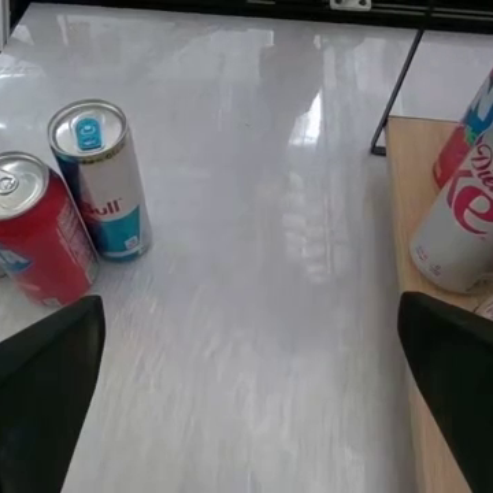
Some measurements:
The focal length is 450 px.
In image terms, to be aligned with the gripper, the slim silver-and-blue aluminium can @ [88, 132] must travel to the right.
To reach the horizontal middle of the picture, the red can @ [21, 210] must slide right.
Toward the slim silver-and-blue aluminium can @ [88, 132], the red can @ [21, 210] must move in the image in this vertical direction: up.
